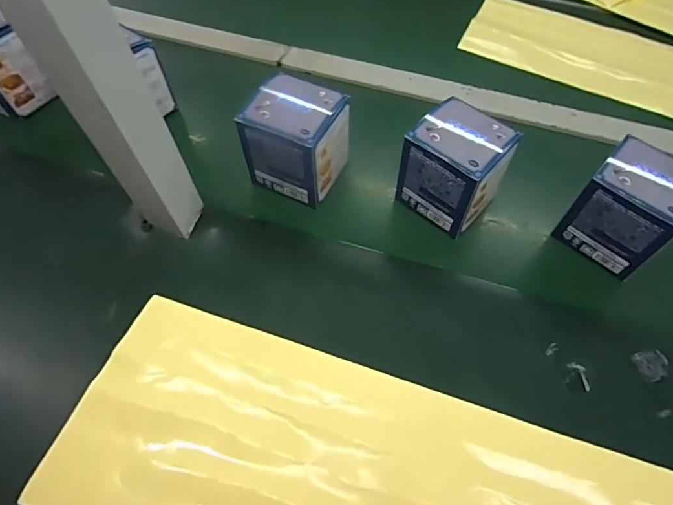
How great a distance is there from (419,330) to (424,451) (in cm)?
11.5

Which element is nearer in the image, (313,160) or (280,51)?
(313,160)

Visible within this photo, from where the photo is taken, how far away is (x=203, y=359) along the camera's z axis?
1.193 ft

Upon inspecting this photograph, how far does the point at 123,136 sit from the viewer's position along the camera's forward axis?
312mm

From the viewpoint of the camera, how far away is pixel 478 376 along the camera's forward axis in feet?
1.282

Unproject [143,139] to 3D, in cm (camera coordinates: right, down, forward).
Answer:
(-14.5, -8.6, 32.8)

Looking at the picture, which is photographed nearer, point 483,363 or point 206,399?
point 206,399

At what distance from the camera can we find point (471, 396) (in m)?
0.392

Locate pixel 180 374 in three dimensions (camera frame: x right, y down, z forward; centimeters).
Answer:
(-12.3, 9.6, 35.7)

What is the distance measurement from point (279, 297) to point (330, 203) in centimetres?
12.8

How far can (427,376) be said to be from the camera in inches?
16.20

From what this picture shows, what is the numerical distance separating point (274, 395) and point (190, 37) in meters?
0.475

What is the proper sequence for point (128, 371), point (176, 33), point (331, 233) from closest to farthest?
1. point (128, 371)
2. point (331, 233)
3. point (176, 33)

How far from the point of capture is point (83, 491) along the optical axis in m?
0.322

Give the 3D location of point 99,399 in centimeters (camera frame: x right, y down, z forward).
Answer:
(-17.9, 11.1, 34.5)

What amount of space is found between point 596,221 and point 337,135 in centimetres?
26.1

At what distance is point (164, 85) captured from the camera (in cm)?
49.8

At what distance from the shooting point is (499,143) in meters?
0.375

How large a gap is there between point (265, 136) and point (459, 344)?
26.7cm

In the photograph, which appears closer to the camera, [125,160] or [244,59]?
[125,160]

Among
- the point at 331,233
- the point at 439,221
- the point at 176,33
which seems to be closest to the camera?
the point at 439,221

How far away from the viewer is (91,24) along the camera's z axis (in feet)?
0.846

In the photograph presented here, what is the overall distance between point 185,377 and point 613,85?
62.8 centimetres
